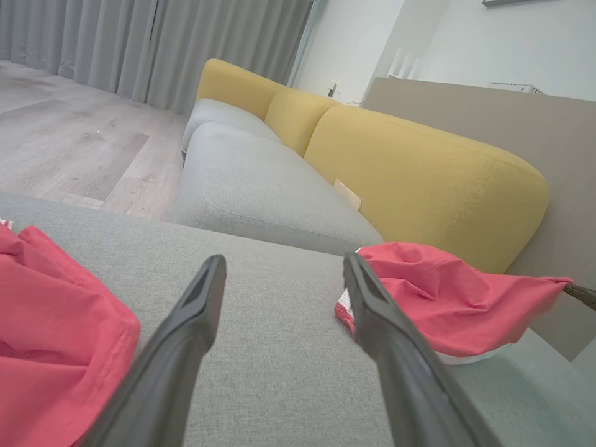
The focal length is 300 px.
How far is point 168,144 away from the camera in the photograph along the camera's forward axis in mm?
2142

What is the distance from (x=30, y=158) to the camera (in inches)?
47.70

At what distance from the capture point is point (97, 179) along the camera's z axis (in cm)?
128.0

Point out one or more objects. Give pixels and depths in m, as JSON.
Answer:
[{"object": "yellow backrest", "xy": [413, 167], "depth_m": 0.939}]

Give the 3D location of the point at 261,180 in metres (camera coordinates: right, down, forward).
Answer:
(-0.100, -0.116, 0.839)

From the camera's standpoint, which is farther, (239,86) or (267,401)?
(239,86)

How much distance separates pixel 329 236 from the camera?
75.9 cm

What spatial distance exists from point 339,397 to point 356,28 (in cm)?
254.9

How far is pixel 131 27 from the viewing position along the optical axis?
297.4 cm

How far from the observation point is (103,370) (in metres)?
0.183

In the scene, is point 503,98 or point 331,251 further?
point 503,98

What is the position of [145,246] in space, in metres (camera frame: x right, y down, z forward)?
(-0.183, 0.028, 0.354)

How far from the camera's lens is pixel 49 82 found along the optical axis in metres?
2.566

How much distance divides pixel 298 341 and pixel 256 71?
375.7 centimetres

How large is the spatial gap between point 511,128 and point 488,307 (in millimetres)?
914

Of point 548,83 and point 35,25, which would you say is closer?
point 548,83

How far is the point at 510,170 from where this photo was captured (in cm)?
75.8

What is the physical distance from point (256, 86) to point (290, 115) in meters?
0.886
